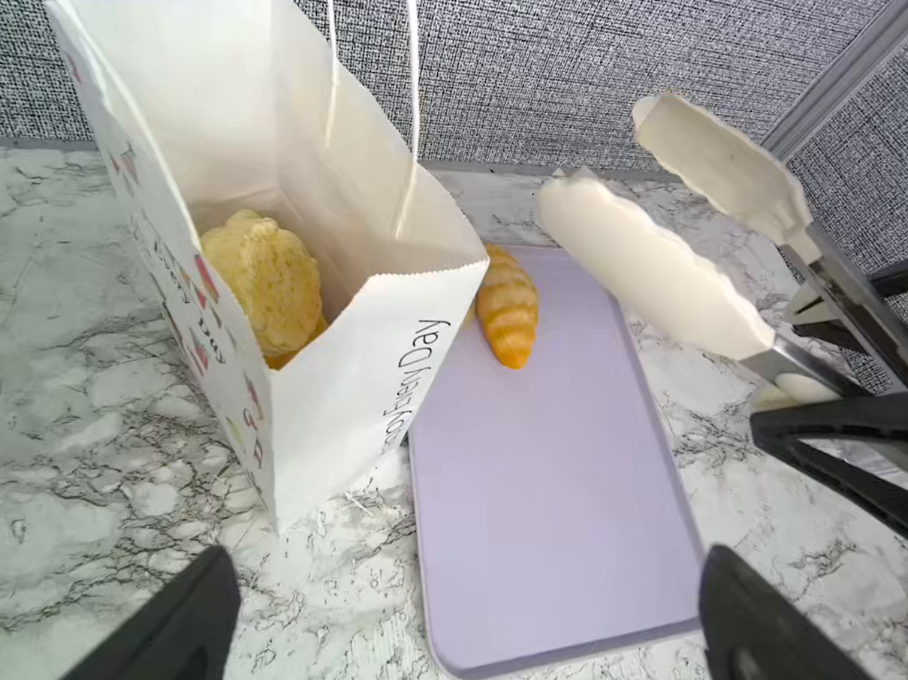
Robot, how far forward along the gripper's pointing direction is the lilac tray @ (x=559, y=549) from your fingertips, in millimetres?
233 mm
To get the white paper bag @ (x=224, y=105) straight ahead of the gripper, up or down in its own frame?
up
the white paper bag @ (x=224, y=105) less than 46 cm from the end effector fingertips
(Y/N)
Y
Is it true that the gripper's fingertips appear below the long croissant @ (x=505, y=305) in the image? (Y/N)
Y
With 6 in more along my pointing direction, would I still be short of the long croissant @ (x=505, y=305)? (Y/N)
Y
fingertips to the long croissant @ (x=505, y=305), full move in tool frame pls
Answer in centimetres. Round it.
5 cm to the right; 16 cm down; 39 cm forward
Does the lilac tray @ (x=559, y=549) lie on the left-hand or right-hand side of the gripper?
right
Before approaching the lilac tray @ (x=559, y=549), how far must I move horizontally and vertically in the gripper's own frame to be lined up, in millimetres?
87 mm to the right; 299 mm down
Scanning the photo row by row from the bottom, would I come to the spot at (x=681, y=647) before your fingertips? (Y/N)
Y
